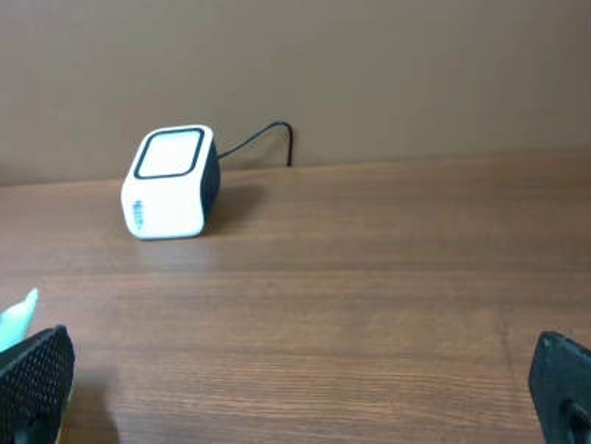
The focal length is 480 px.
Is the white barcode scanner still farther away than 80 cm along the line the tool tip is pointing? no
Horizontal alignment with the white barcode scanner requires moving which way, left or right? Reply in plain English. Going by the photo, left.
